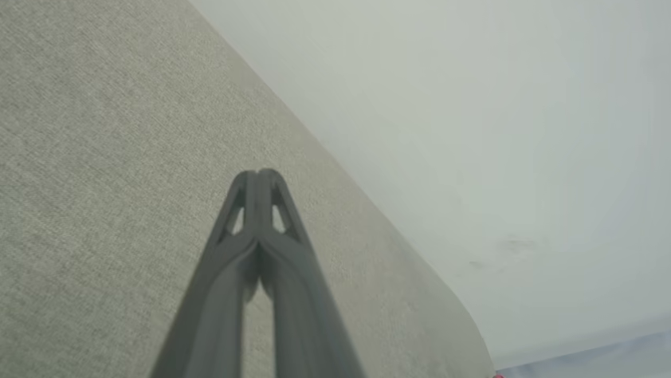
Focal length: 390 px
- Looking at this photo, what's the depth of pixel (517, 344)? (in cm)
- ~116.4cm.
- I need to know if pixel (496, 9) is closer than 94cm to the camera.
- Yep.
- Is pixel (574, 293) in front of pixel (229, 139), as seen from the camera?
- Nope.
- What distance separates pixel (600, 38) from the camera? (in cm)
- ~61.4cm.
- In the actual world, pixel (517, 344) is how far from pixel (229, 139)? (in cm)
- ~112.4cm.
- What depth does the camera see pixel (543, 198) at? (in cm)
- ~82.1cm.
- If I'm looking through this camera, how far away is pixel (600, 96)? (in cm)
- ~67.9cm.
